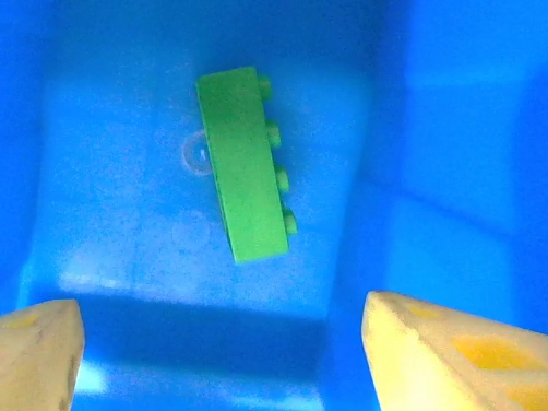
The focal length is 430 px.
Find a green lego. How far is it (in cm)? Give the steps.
Location: (241, 138)
Edge pixels: (230, 71), (267, 257)
Apparent size = sqrt((267 - 230)**2 + (257 - 71)**2) = 190 px
Actual size ~ 6.4 cm
Depth = focal length * actual size / apparent size = 430 * 6.4 / 190 = 14.5 cm
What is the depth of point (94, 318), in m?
0.175
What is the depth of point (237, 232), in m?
0.145
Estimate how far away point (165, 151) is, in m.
0.169
